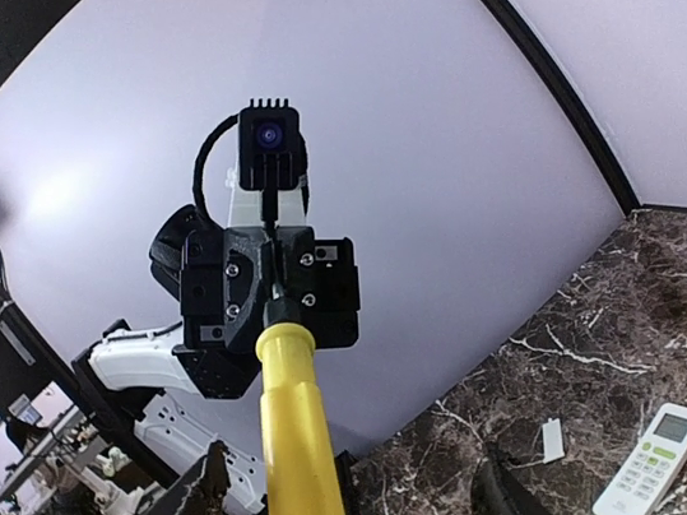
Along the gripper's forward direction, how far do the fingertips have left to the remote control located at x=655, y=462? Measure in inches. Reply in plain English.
In the gripper's forward direction, the gap from the tips to the remote control located at x=655, y=462 measures 5.4 in.

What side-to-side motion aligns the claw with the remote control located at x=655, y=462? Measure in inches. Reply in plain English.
The arm's lateral step to align the jaws with the remote control located at x=655, y=462 is 11.4 in to the right.

